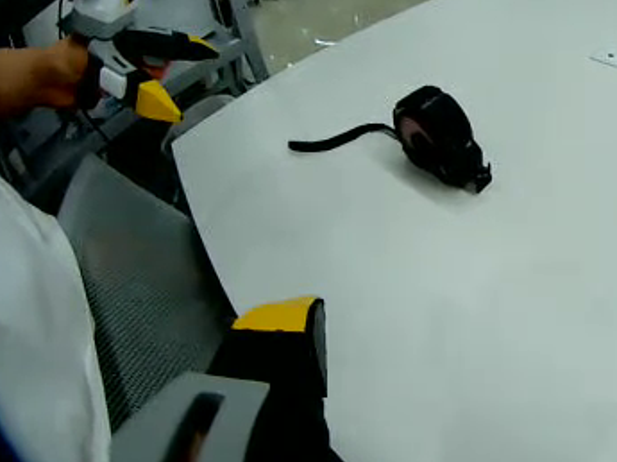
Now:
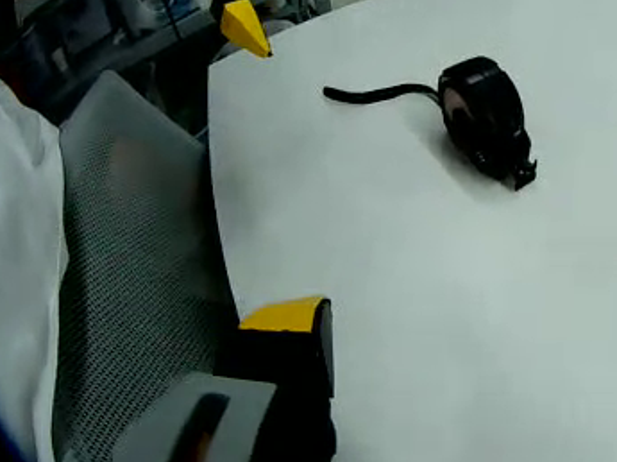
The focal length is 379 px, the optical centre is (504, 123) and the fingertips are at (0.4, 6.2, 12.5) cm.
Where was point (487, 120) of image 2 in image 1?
[442, 138]
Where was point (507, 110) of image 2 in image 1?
[457, 127]
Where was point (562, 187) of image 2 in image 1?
[518, 187]
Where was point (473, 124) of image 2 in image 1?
[430, 144]
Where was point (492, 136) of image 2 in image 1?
[449, 151]
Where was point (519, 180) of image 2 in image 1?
[478, 183]
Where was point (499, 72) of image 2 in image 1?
[444, 95]
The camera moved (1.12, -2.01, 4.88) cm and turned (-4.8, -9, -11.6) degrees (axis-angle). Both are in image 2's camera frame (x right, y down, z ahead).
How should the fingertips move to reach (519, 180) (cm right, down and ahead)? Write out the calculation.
Match in image 1: (478, 183)
Lens distortion: small
With the camera's turn undone = (478, 183) rotated by (4.8, 9, 11.6) degrees = (529, 151)
Disparity in y = 151 - 180 = -29 px
Pixels from centre = 151 - 123 = 28 px
Depth = (focal length * move down - pixels from centre * move ahead) / disparity = (379 * (-2.01) - 28 * 4.88) / (-29) = (-761.79 - 136.64) / (-29) = -898.43 / (-29) = 31.0 cm
Right of the camera = (x - centre x) * depth / focal length = (519 - 504) * 31.0 / 379 = 1.2 cm
Down from the camera = (y - centre y) * depth / focal length = (180 - 123) * 31.0 / 379 = 4.7 cm
From the fingertips = (right, down, depth) - fingertips = (1.2, 4.7, 31.0) - (0.4, 6.2, 12.5) = (0.8, -1.5, 18.5) cm
Would the fingertips close on that exact spot? no
